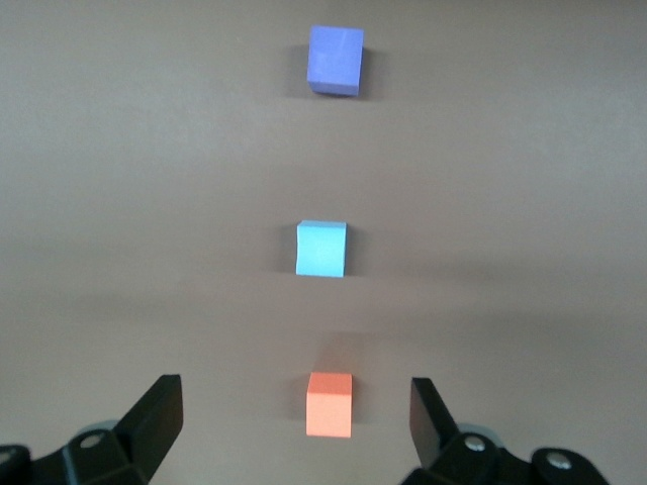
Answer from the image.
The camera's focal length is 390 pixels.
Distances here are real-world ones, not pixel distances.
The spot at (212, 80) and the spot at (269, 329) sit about 35.0 centimetres from each other.
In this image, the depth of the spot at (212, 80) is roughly 51.0 centimetres.
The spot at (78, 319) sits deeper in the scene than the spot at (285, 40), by 8.6 centimetres.
